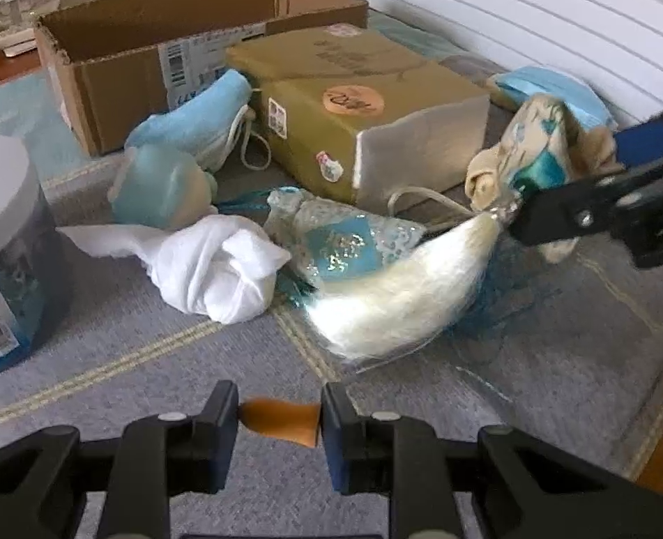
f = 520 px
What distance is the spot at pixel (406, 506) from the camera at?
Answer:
Approx. 70 millimetres
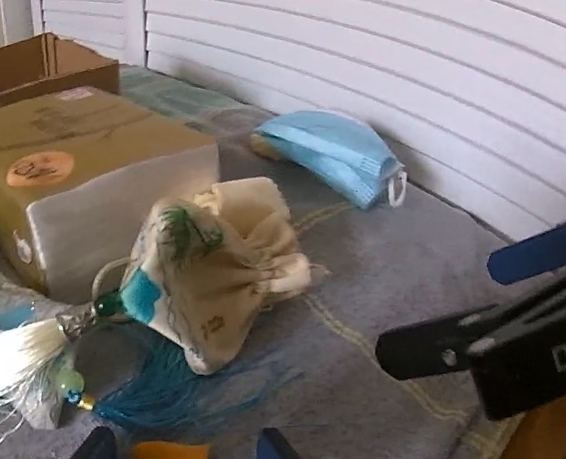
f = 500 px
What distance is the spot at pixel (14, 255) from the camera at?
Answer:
Approx. 204 millimetres
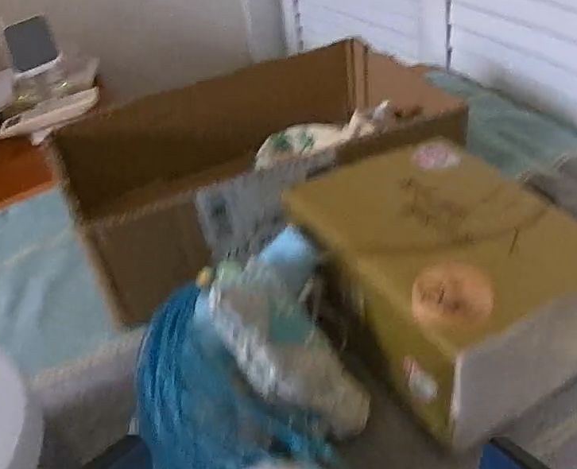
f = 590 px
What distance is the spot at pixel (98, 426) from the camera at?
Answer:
Approx. 252 millimetres
